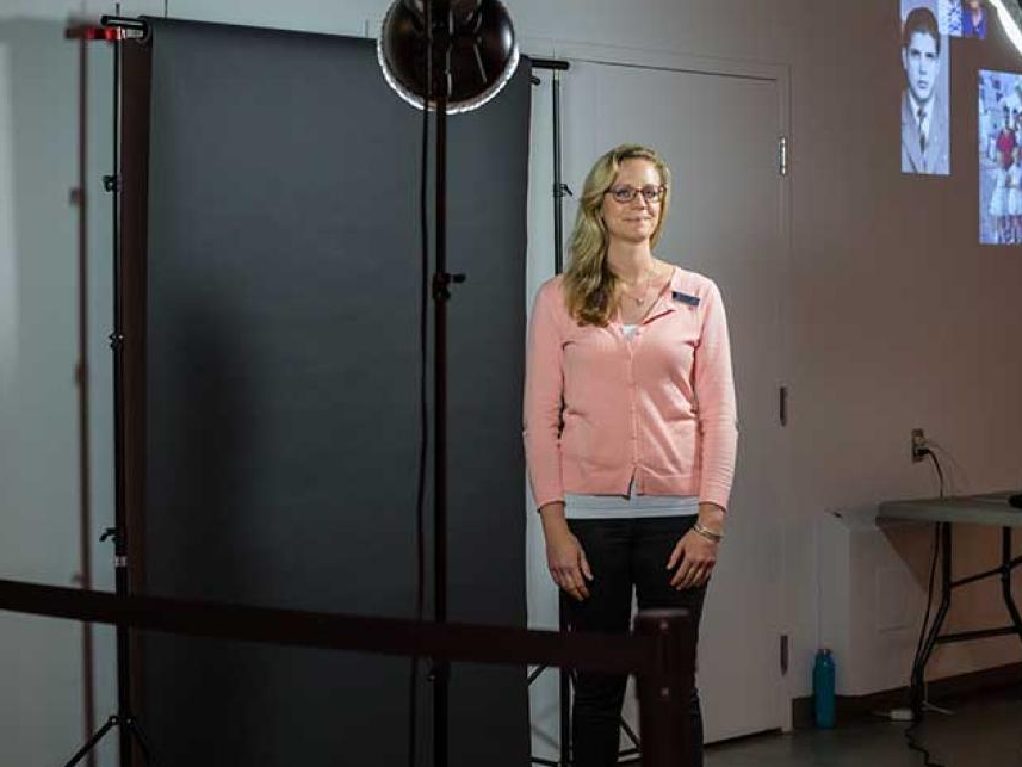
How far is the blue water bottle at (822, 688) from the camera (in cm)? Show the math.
Opposite edges: (823, 648), (824, 728)
Physical span ≈ 26.8 cm
Apparent span = √((824 − 823)² + (728 − 648)²) = 80 px
Focal length ≈ 1760 px
Distance = focal length × physical span / apparent span = 1760 × 26.8 / 80 = 589.6 cm
